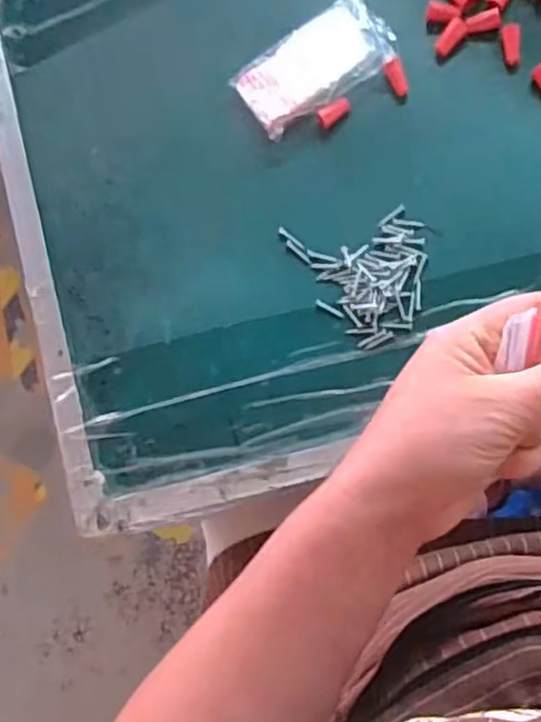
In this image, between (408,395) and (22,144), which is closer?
(408,395)

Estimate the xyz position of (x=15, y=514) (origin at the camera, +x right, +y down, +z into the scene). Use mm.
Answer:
(-458, 280, 1315)

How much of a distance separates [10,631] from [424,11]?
1223 millimetres

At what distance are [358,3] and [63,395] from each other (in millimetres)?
335

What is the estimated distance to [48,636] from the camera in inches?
50.40

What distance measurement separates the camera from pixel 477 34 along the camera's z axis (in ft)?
1.596

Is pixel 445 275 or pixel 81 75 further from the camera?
pixel 81 75

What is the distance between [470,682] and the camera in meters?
0.314

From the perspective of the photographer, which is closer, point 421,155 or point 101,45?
point 421,155

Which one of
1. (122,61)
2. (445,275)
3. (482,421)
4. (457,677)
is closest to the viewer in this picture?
(482,421)

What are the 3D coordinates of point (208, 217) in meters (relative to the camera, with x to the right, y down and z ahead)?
(-0.041, -0.097, 0.510)

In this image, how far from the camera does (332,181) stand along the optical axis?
0.497 meters

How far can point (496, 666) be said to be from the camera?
1.016 ft

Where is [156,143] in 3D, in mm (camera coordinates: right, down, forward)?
(-78, -151, 526)

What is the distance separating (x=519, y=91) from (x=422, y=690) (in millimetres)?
380

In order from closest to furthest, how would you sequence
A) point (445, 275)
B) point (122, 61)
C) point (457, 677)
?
point (457, 677), point (445, 275), point (122, 61)

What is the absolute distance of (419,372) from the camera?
0.298 metres

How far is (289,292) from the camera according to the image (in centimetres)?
48.7

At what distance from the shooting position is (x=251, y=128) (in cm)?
50.8

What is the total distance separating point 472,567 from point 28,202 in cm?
40.3

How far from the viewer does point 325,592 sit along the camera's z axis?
29.7 centimetres

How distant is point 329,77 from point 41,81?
0.217m

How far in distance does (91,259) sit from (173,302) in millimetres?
70
